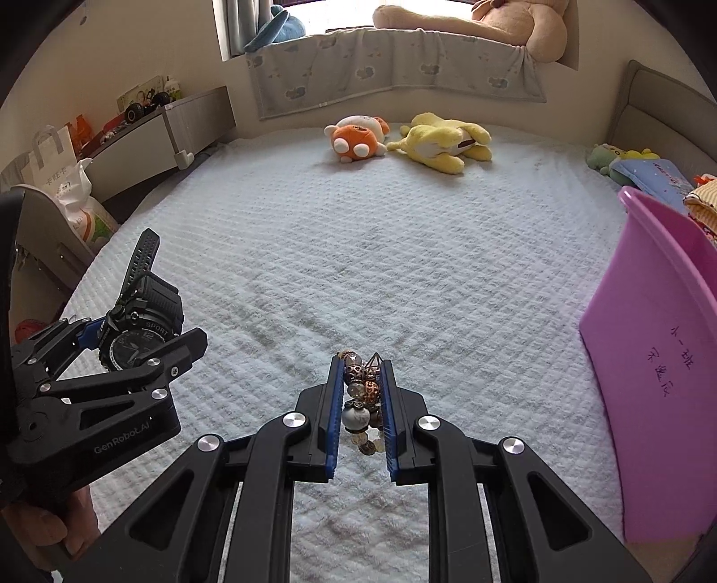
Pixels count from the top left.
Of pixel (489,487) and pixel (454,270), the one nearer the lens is pixel (489,487).
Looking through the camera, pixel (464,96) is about 774 mm away.
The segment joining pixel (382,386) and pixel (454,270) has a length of 274 mm.
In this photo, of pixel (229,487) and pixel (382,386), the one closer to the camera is pixel (229,487).
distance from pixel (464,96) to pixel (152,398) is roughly 1190 mm
